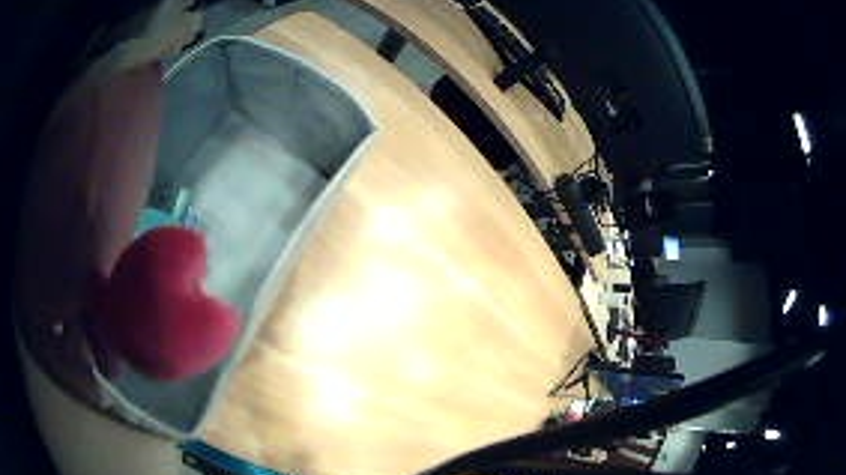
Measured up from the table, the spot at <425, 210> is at 0 mm.
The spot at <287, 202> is 17 mm above the table.
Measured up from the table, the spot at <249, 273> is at 17 mm.
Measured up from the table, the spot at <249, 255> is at 16 mm.
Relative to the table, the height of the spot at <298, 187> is 16 mm.
